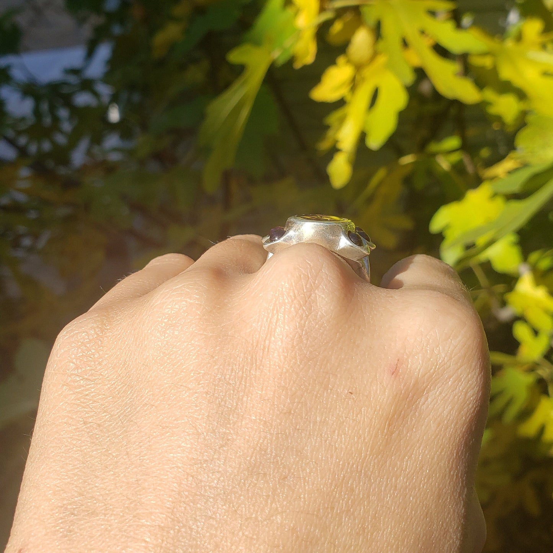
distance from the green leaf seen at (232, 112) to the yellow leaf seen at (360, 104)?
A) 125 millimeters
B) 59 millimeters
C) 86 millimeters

C) 86 millimeters

